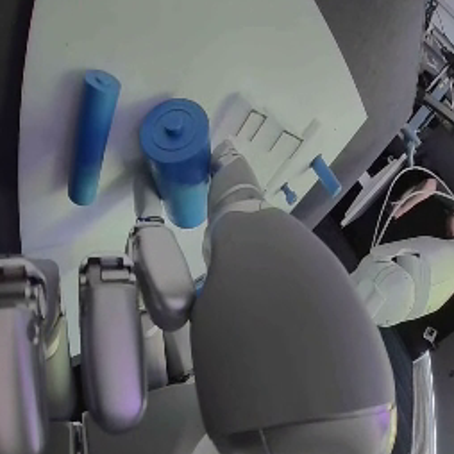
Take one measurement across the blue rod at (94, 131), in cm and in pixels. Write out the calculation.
Physical size ~ 4.8 cm
Opposite edges: (84, 203), (103, 72)
Apparent size = sqrt((103 - 84)**2 + (203 - 72)**2) = 132 px
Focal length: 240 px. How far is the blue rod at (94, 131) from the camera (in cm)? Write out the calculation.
Distance = focal length * physical size / apparent size = 240 * 4.8 / 132 = 8.7 cm
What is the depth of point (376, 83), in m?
0.24
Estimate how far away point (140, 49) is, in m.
0.08
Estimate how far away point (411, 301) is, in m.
0.30
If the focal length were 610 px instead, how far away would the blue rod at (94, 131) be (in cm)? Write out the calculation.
Distance = focal length * physical size / apparent size = 610 * 4.8 / 132 = 22.2 cm
